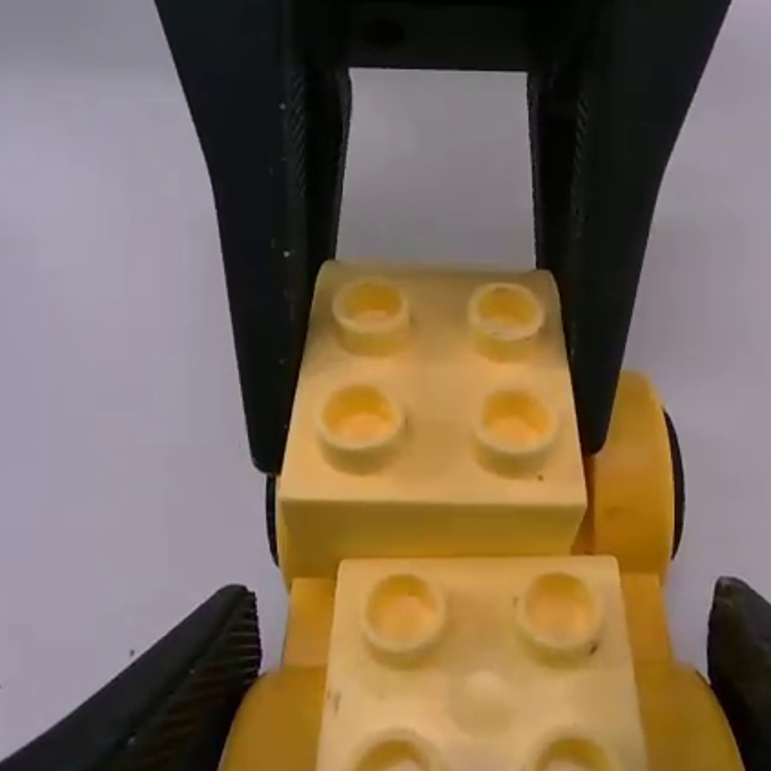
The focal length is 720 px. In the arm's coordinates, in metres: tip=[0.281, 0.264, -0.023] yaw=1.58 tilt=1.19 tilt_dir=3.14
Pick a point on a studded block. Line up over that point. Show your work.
Studded block: at (480, 647)
Where the gripper would land: (481, 625)
Gap right in the picture ~ 0.000 m
Gap up in the picture ~ -0.010 m
Picture right, in the arm's axes = (cos(yaw), sin(yaw)) = (cos(1.58), sin(1.58)) = (-0.009, 1.000)
Picture up, in the arm's axes = (-sin(yaw), cos(yaw)) = (-1.000, -0.009)
Move = gap right * picture right + gap up * picture up = 0.000 * (-0.009, 1.000) + (-0.010) * (-1.000, -0.009) = (0.010, 0.000) m
New position = tip + move = (0.281, 0.264) + (0.010, 0.000) = (0.291, 0.264) m
Length of the move = sqrt(0.010**2 + 0.000**2) = 0.010 m
Lined up to begin with (within 0.02 m)? 0.010 < 0.02, so yes
